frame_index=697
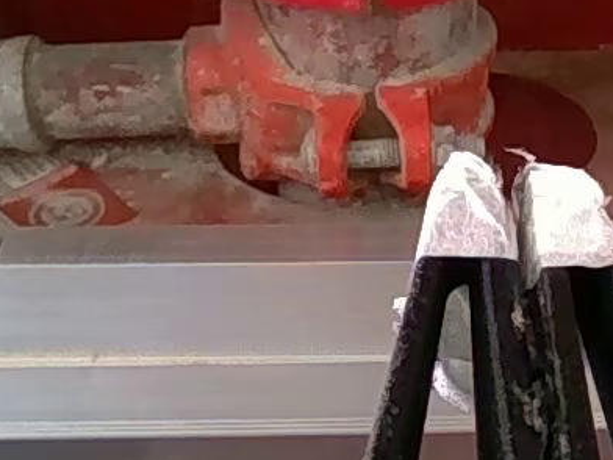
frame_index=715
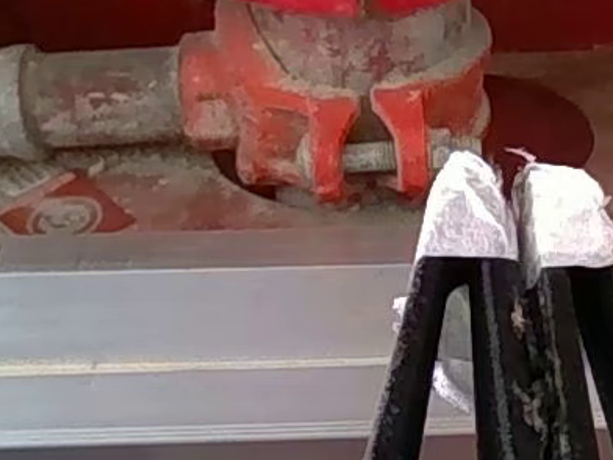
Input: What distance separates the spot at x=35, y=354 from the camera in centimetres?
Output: about 32.6cm
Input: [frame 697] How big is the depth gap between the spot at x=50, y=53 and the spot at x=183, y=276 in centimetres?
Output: about 5.8cm
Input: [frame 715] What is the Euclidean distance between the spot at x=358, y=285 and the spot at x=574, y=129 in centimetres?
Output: about 12.6cm
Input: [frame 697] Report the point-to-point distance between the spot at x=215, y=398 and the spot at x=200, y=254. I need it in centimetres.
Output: about 5.4cm
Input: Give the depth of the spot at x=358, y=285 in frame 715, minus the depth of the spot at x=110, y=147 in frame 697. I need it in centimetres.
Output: -8.5cm
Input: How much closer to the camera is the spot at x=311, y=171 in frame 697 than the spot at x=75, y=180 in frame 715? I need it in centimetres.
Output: 5.8cm
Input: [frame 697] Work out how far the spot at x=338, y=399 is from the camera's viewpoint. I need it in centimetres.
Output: about 32.9cm
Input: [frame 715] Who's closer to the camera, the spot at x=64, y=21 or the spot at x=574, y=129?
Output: the spot at x=574, y=129
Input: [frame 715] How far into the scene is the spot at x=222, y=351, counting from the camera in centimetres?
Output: about 31.9cm
